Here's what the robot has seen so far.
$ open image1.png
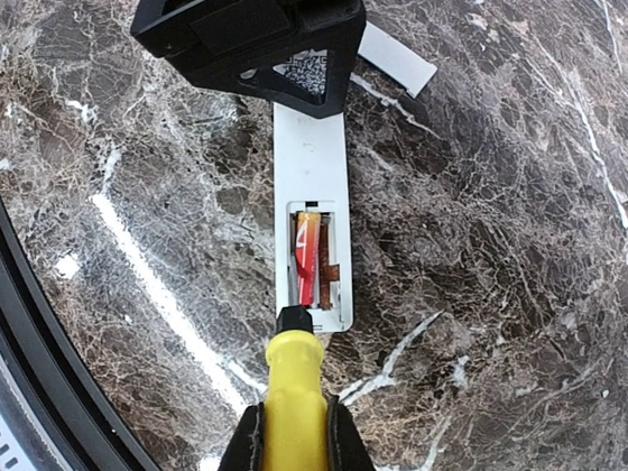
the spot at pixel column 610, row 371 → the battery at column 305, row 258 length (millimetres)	219
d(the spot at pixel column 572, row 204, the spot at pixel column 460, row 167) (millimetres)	82
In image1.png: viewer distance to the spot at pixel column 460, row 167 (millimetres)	205
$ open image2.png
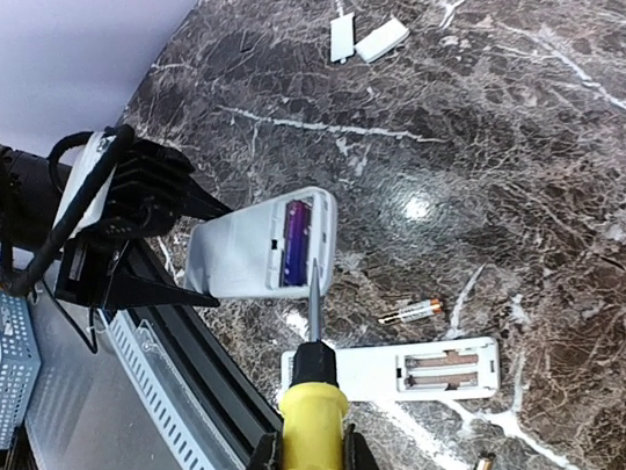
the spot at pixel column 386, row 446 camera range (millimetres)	236
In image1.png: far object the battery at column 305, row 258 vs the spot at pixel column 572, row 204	spot at pixel column 572, row 204
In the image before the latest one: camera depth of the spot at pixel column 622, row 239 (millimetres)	203
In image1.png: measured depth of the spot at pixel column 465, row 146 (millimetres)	206
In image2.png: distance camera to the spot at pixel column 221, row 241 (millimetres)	244
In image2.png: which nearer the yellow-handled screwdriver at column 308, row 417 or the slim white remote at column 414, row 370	yellow-handled screwdriver
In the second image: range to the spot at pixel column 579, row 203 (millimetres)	211
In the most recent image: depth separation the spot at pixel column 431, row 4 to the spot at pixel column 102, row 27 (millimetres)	226
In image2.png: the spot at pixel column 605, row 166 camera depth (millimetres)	206
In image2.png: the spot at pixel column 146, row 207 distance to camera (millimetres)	137
